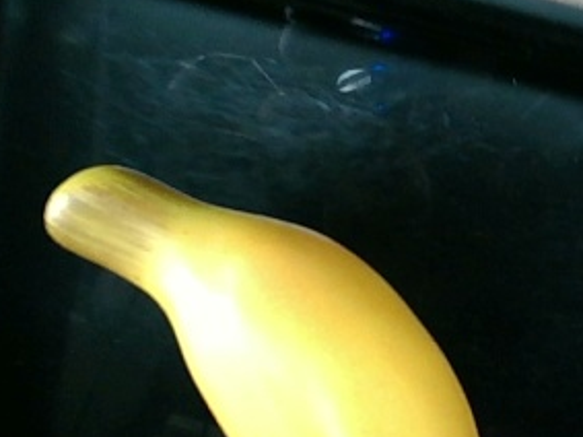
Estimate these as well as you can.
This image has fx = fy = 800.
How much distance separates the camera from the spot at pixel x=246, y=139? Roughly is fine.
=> about 26 centimeters
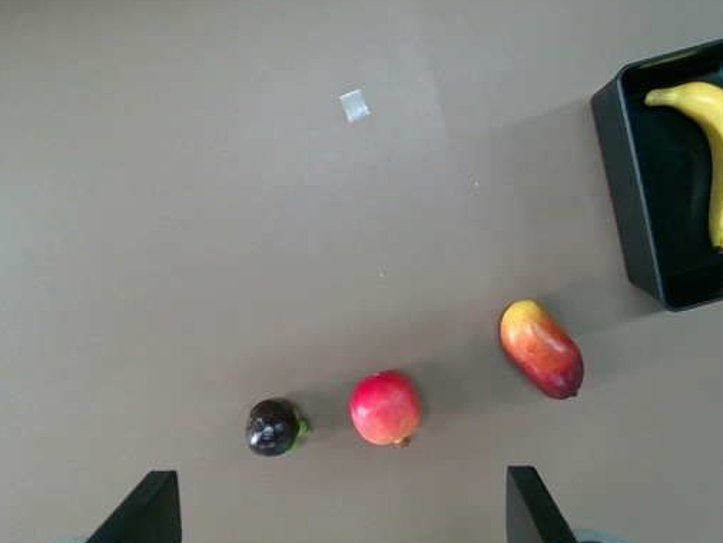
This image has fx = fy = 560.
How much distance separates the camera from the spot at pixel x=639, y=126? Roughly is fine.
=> about 60 centimeters
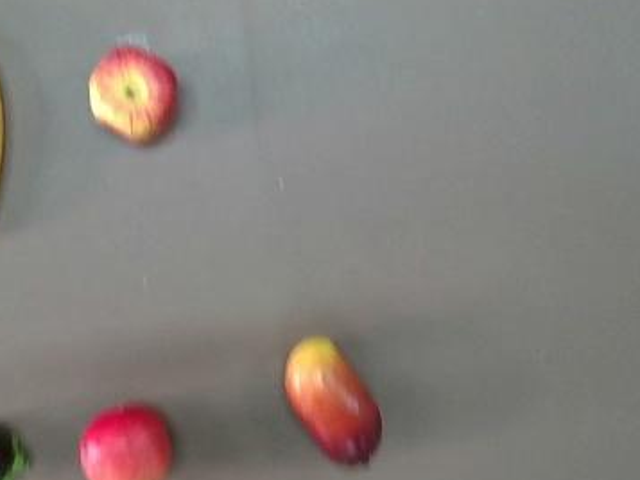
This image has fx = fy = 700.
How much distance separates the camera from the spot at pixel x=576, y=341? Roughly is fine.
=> about 65 centimeters
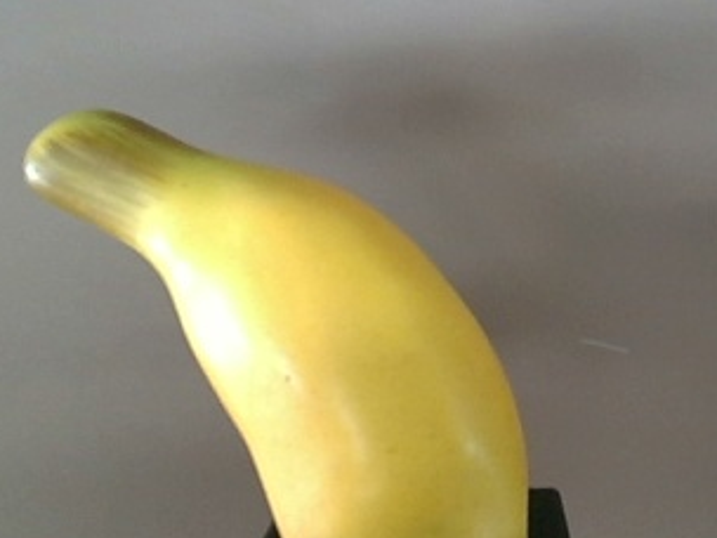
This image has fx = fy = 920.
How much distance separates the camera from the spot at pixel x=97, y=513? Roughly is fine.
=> about 40 centimeters
